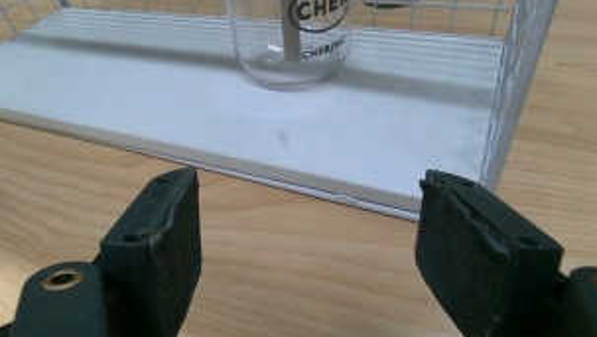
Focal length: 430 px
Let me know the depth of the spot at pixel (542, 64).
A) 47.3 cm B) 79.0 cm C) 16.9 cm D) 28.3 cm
D
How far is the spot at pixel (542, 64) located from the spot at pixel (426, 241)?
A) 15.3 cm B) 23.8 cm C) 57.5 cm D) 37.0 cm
B
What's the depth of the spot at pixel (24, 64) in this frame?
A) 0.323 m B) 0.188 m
A
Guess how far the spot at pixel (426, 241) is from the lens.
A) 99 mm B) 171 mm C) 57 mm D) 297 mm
A
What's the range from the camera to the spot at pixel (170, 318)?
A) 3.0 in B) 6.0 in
A
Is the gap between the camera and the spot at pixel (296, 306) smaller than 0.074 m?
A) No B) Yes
A
